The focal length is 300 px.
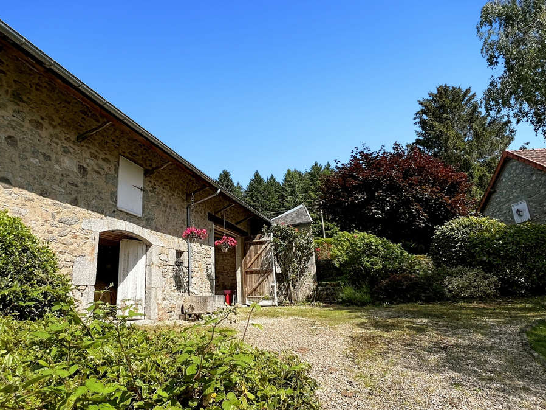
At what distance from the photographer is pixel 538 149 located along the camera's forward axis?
1281 cm

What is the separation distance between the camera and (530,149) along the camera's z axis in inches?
515

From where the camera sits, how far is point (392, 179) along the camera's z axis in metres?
12.6

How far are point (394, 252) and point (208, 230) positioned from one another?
574 centimetres

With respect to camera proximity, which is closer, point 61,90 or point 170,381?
point 170,381

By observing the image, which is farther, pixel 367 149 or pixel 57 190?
pixel 367 149

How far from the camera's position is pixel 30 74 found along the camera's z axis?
4.17 meters

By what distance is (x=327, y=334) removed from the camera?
15.5ft

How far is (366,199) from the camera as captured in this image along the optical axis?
1285 centimetres

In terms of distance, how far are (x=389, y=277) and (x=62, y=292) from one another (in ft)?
26.9

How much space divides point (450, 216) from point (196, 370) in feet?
43.4

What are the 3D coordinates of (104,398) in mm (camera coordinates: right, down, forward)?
(-613, 700, 1062)

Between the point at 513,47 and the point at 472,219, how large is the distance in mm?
4762

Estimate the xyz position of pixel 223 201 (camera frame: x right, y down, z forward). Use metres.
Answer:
(-1.61, -0.12, 9.65)

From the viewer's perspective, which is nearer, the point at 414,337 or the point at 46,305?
the point at 46,305

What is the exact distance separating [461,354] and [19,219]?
17.5 ft

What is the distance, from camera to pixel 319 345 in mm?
4113

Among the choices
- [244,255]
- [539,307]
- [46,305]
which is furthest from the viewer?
[244,255]

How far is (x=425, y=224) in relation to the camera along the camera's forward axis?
40.6ft

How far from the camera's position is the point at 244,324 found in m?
5.82

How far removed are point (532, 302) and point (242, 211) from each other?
8.05 meters

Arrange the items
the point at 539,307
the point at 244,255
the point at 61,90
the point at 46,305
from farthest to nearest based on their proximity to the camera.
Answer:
the point at 244,255 → the point at 539,307 → the point at 61,90 → the point at 46,305

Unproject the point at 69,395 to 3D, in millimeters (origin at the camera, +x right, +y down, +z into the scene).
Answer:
(-702, 653, 998)
